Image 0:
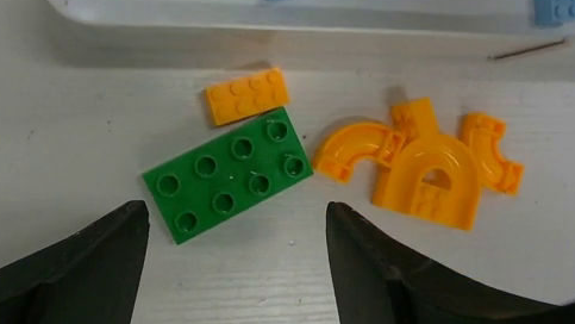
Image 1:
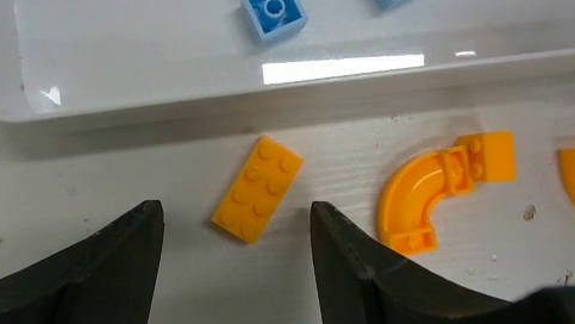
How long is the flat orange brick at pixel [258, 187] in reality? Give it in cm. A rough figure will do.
3

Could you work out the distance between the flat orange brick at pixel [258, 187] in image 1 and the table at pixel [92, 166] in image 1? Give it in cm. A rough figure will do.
6

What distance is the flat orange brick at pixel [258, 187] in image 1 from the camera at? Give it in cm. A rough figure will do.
15

